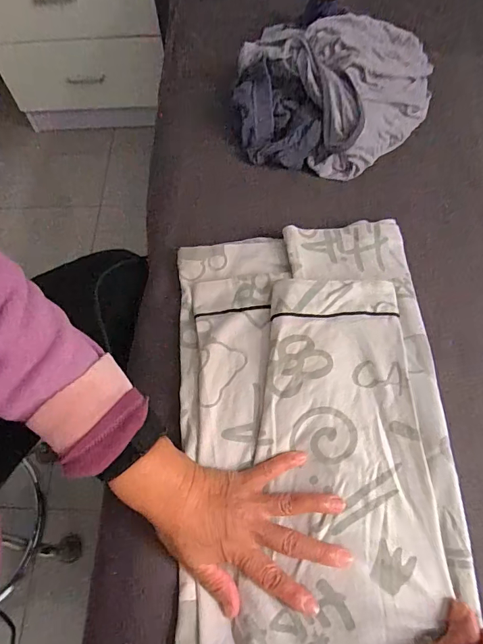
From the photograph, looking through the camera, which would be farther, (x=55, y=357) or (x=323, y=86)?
(x=323, y=86)

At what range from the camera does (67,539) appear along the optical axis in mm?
777

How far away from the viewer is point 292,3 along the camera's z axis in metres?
0.90

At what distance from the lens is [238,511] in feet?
1.12

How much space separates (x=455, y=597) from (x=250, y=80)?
0.61m

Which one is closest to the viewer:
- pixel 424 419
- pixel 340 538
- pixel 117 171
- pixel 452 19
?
pixel 340 538

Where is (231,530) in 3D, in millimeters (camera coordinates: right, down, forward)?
(-9, 179, 334)

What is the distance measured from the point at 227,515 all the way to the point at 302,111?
1.556 feet

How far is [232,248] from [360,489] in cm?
28.6

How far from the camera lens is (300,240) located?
1.558ft

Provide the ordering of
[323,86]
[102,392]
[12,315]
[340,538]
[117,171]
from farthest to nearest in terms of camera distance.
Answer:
[117,171]
[323,86]
[340,538]
[102,392]
[12,315]

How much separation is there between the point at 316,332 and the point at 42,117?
1286 millimetres

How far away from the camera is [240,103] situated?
0.57 m

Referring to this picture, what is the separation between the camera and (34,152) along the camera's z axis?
141.7 centimetres

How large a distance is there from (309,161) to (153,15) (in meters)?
0.79

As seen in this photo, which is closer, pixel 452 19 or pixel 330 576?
pixel 330 576

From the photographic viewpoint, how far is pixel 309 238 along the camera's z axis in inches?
19.03

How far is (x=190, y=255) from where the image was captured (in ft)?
1.57

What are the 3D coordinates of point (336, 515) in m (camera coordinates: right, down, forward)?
(0.084, 0.172, 0.350)

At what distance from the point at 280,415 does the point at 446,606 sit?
0.669 feet

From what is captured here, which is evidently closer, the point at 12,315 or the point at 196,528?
the point at 12,315

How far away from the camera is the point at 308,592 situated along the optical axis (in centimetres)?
32.6

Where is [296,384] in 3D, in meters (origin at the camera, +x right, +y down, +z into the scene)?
(0.054, 0.064, 0.401)
